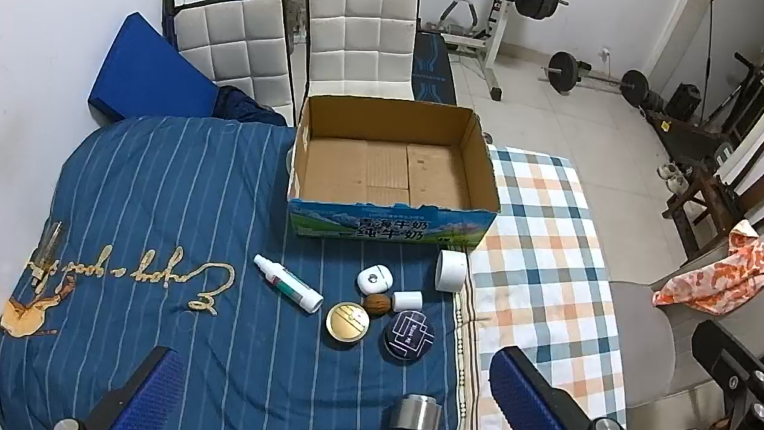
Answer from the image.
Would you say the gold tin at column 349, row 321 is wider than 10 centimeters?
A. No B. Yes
A
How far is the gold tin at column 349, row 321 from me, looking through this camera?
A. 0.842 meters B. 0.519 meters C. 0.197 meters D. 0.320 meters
B
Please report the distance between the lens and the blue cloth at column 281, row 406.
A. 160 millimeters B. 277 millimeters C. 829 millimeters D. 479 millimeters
D
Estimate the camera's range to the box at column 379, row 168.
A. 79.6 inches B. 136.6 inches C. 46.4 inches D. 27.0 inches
D
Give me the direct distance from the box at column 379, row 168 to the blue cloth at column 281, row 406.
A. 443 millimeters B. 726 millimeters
A
